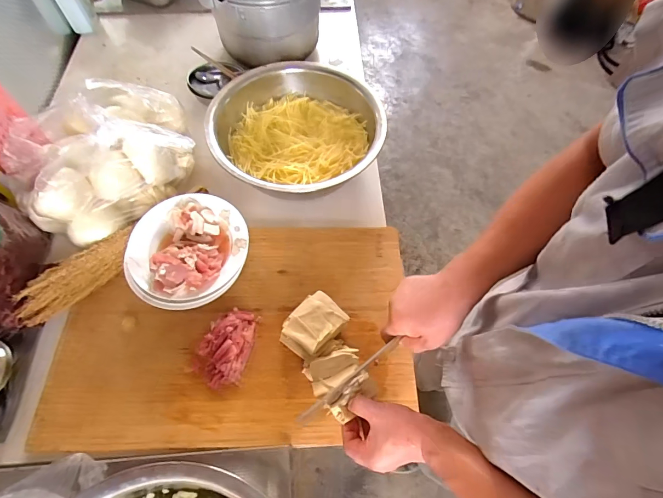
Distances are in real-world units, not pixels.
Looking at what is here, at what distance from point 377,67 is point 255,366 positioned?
7.970 ft

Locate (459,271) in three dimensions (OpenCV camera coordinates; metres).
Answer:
(0.155, 0.027, 0.432)

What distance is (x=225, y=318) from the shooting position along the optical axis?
591mm

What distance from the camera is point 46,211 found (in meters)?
0.586

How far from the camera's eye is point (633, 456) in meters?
0.222

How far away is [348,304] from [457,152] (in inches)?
62.59

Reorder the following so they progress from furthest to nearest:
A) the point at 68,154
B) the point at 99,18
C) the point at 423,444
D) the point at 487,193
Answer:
the point at 487,193
the point at 99,18
the point at 68,154
the point at 423,444

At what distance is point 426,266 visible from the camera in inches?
61.86

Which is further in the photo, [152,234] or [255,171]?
[255,171]

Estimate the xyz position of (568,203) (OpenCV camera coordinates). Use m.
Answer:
(0.259, -0.049, 0.390)

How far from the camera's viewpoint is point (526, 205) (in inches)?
15.94

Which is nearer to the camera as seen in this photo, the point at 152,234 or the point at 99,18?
the point at 152,234

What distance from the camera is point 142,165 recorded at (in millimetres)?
657

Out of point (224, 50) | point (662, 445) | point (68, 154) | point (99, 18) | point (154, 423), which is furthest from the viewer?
point (99, 18)

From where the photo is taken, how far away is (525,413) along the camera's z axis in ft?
1.024

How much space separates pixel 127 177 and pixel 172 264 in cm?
20.7

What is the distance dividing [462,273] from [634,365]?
0.231m

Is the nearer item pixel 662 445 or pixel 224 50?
pixel 662 445

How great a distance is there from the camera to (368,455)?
0.453m

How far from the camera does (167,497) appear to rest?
0.418 meters

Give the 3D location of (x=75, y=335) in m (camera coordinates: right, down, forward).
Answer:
(-0.435, 0.147, 0.606)

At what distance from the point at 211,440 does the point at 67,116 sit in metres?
0.719

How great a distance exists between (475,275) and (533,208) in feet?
0.321
